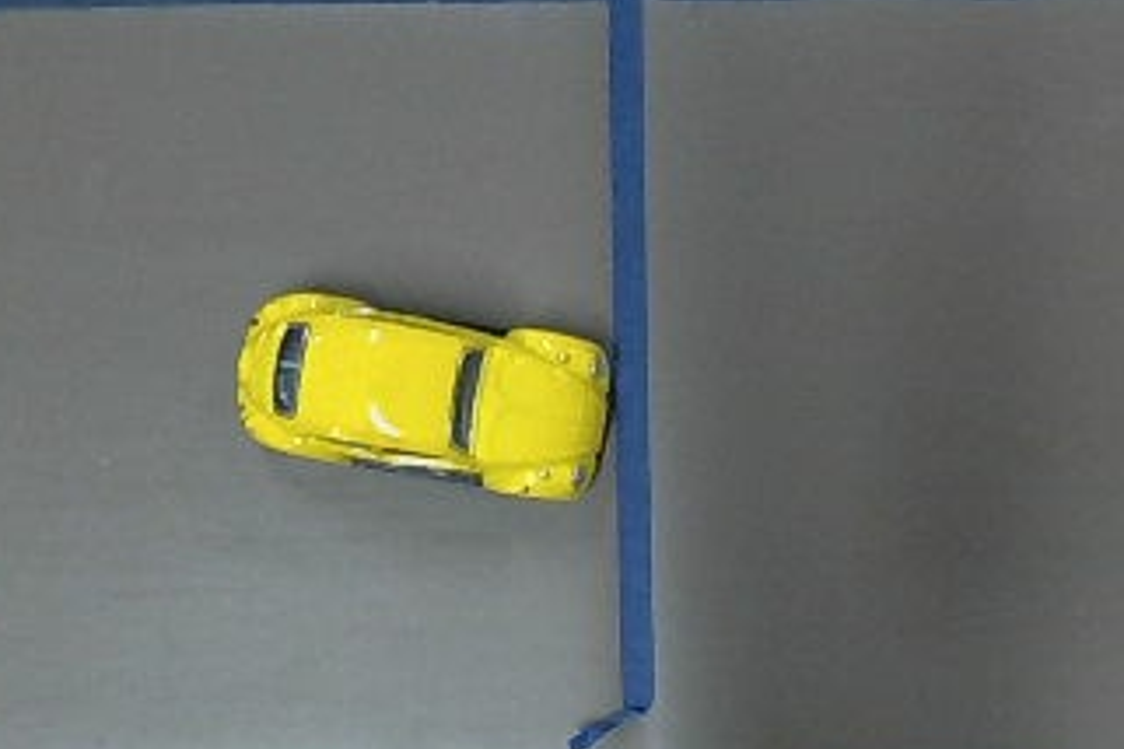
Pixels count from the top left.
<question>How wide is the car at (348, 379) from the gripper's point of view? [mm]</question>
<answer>roughly 44 millimeters</answer>
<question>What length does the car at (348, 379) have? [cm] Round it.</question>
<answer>roughly 11 centimeters</answer>
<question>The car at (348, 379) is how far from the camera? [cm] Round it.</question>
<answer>roughly 45 centimeters</answer>
